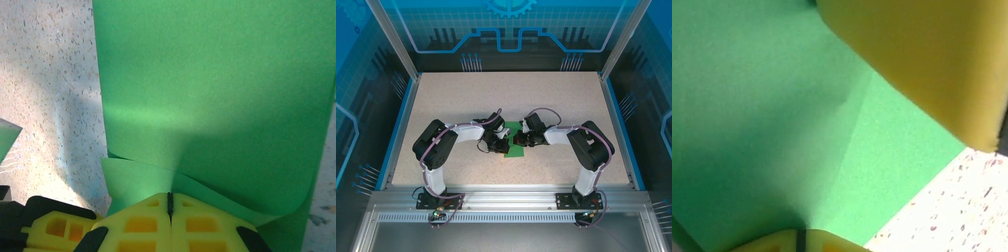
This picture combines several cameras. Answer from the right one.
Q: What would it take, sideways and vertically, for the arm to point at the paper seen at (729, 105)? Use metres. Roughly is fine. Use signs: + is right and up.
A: -0.01, +0.04
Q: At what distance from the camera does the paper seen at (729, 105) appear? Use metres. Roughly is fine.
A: 0.07
